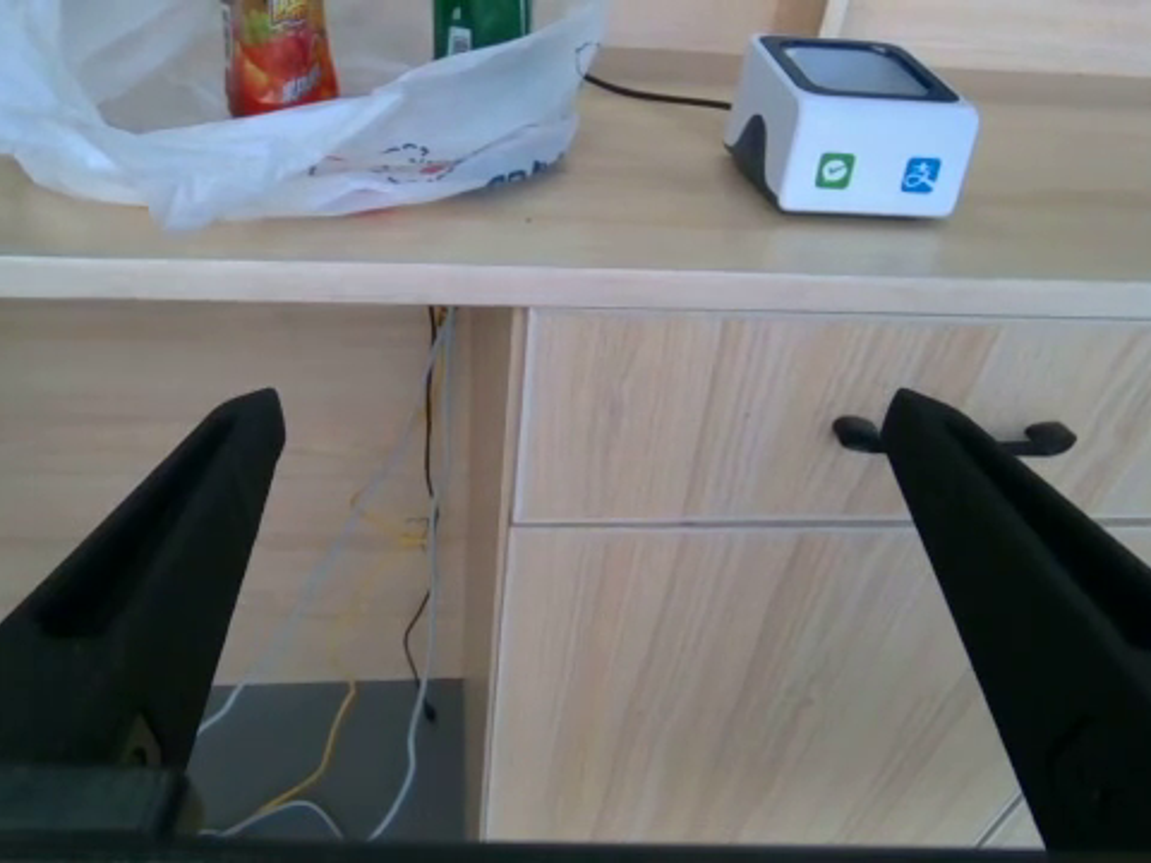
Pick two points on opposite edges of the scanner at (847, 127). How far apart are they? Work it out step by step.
Actual span ≈ 13.1 cm
Edge pixels: (728, 119), (977, 137)
Span in the image = sqrt((977 - 728)^2 + (137 - 119)^2) = 250 px
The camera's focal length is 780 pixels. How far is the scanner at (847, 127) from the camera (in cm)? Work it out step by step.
Distance from the camera = focal length * actual span / span in the image = 780 * 13.1 / 250 = 40.9 cm
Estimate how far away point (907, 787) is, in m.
0.68
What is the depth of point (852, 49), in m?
0.43
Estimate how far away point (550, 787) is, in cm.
60.1
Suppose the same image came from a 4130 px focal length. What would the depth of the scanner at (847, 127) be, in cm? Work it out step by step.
Distance from the camera = focal length * actual span / span in the image = 4130 * 13.1 / 250 = 216.4 cm
